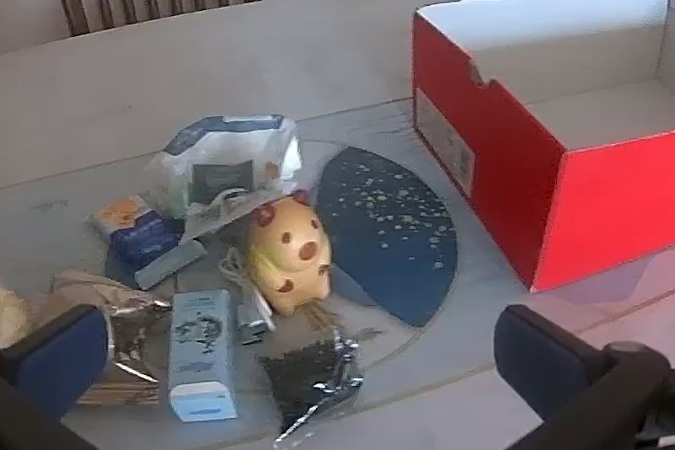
[request] Of the two ends of the x-interval covering the blue tissue pack and the yellow toy pig, which, left or right, is set by the blue tissue pack?
A. left B. right
[reply] A.
[request] Bucketing x into two bins where bin 0 is the right half, which does the red box at (613, 196) fall in, column 1 or column 0?
A. column 0 B. column 1
[reply] A.
[request] Seen from the camera, does reaching the blue tissue pack from its right put the hand between the yellow toy pig and the blue tissue pack?
A. yes B. no
[reply] A.
[request] Which way does the white plastic bag at (225, 158) travel if it's shoved outward, away from the photo's middle, left or right?
A. left B. right
[reply] A.
